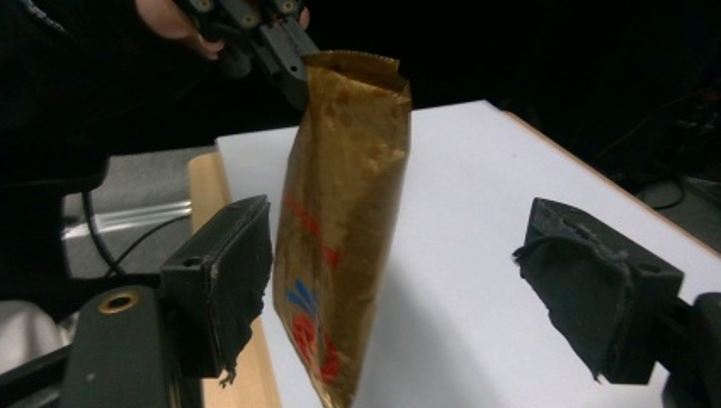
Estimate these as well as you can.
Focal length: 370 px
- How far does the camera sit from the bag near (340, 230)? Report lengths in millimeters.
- About 148 millimeters
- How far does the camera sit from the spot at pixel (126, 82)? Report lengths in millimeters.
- About 302 millimeters
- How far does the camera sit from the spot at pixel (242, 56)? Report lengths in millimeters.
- About 272 millimeters
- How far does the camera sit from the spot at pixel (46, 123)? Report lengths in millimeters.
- About 328 millimeters
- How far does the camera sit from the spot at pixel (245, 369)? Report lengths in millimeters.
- About 316 millimeters
